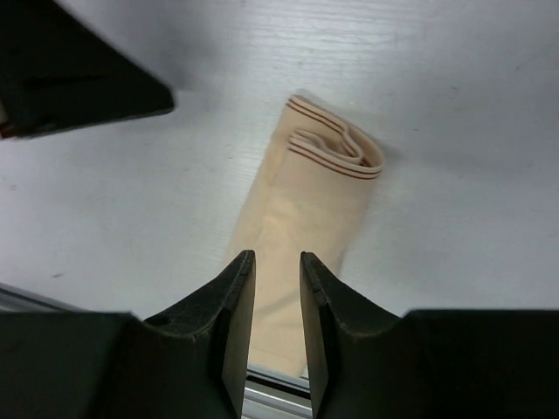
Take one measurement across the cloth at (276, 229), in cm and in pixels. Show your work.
Real size ~ 9.0 cm
Endpoints: (240, 215), (342, 255)
Size in pixels = sqrt((342 - 240)**2 + (255 - 215)**2) = 110 px
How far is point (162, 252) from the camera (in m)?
0.332
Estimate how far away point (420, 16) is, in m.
0.204
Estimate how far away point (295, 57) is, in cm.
23.3
